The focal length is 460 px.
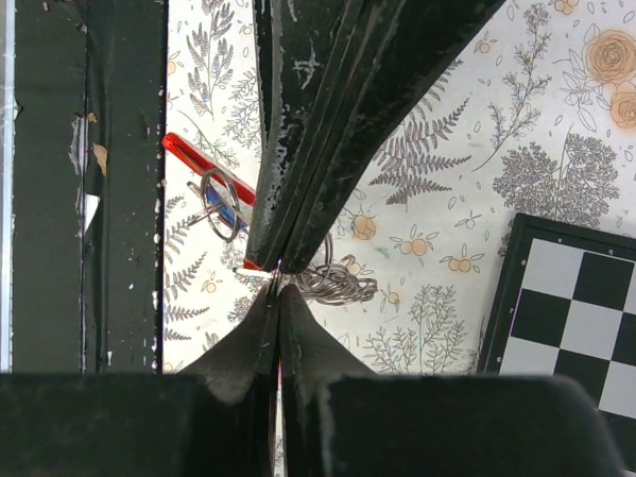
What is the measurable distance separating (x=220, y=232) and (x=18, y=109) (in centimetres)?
18.9

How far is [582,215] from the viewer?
13.91 inches

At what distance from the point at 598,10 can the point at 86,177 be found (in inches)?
15.96

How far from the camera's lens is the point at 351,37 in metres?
0.079

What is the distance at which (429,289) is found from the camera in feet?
1.159

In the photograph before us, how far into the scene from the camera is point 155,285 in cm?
35.1

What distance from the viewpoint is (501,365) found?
33.5cm

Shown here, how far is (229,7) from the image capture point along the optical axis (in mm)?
347

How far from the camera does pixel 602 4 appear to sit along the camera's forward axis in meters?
0.350

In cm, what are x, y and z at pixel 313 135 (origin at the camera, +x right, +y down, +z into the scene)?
(-0.1, -2.0, 9.0)

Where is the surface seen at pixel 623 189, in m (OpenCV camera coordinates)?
(0.224, -0.036, 0.353)

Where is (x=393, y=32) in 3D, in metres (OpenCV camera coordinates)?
(0.013, -0.035, 0.078)

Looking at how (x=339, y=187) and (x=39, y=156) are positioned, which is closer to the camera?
(x=339, y=187)

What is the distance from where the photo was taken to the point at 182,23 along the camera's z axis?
347 millimetres

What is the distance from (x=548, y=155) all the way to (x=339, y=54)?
31.9cm

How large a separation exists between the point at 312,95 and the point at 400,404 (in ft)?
0.215

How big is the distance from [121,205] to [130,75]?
0.101 metres

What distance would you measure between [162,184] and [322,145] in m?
0.288

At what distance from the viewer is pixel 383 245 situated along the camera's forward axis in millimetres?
352

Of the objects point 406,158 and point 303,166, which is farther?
point 406,158

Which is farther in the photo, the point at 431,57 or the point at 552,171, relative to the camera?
the point at 552,171
